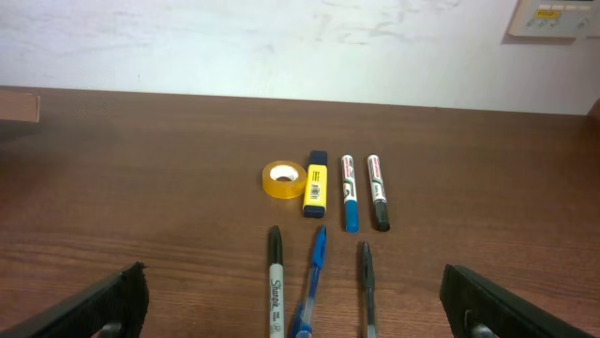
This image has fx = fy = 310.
Forward distance along the approach axis, fingertips to the blue pen at pixel x=351, y=205? Use inches.
Answer: 8.9
Forward distance along the approach axis, fingertips to the yellow tape roll? Use inches.
Answer: 9.9
Forward distance along the approach axis, fingertips to the black pen at pixel x=367, y=256? Use inches.
Answer: 6.4
Left/right offset of the blue pen at pixel x=351, y=205 with respect to the end effector? Use inches.
Answer: right 2.3
Horizontally speaking, is the yellow tape roll right of the tool tip?
Answer: no
From the wrist camera view, is the black pen at pixel x=367, y=256 on the gripper's left side?
Answer: no
